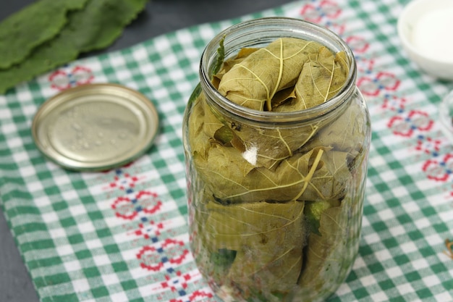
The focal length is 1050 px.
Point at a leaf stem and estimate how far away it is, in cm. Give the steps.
Pixel: (310, 173)
Endpoints: (297, 199), (322, 149)
Apparent size = √((322 - 297)² + (199 - 149)²) = 56 px
Physical size ≈ 2.8 cm
Distance = focal length × physical size / apparent size = 1050 × 2.8 / 56 = 52.5 cm
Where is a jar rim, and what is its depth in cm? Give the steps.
Pixel: (291, 31)
Endpoints: (200, 63), (355, 69)
Apparent size = √((355 - 200)² + (69 - 63)²) = 155 px
Physical size ≈ 8.3 cm
Distance = focal length × physical size / apparent size = 1050 × 8.3 / 155 = 56.2 cm
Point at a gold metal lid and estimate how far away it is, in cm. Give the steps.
Pixel: (95, 127)
Endpoints: (32, 132), (158, 121)
Apparent size = √((158 - 32)² + (132 - 121)²) = 126 px
Physical size ≈ 8.9 cm
Distance = focal length × physical size / apparent size = 1050 × 8.9 / 126 = 74.2 cm
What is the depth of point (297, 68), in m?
0.553
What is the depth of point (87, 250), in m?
0.660
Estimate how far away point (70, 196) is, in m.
0.694
